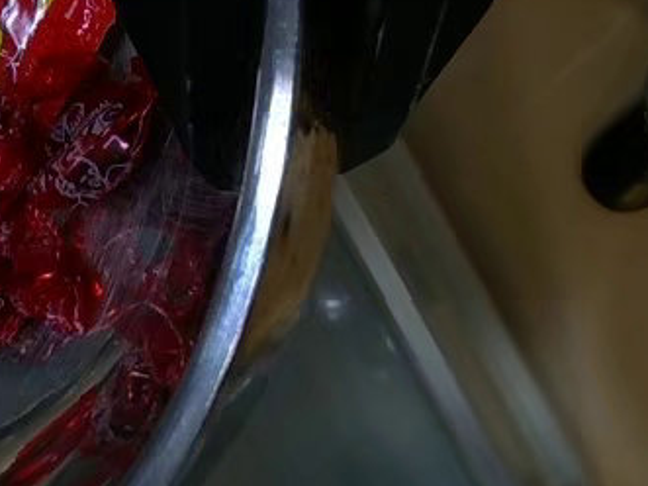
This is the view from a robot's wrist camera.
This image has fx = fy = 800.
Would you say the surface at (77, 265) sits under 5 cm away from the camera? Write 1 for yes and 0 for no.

0

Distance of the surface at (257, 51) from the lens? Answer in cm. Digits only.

7.3

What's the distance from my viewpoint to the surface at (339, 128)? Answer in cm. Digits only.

8.0

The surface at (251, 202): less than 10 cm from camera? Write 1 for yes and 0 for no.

1

